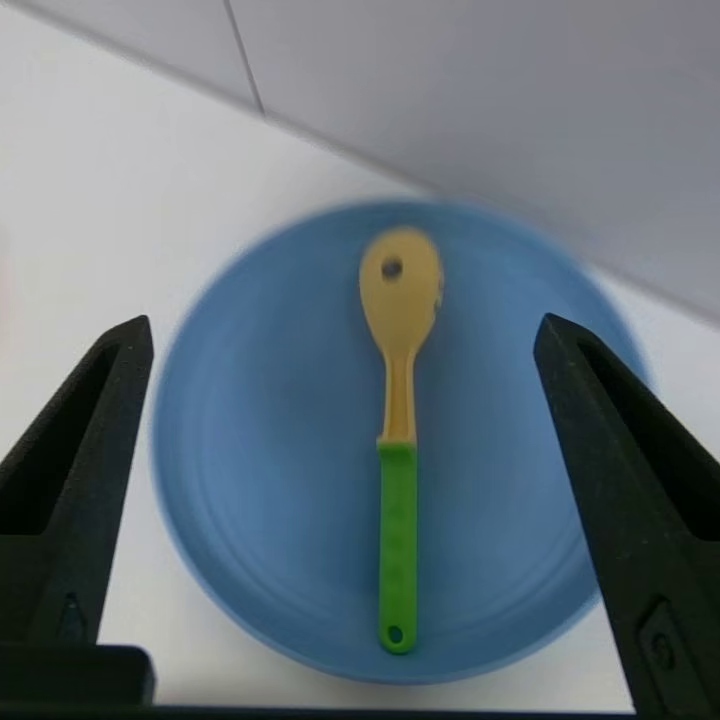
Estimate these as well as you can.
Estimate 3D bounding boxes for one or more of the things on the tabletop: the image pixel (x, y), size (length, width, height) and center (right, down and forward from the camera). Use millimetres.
- blue plate: [268, 415], [208, 193, 22], [8, 25, 292] mm

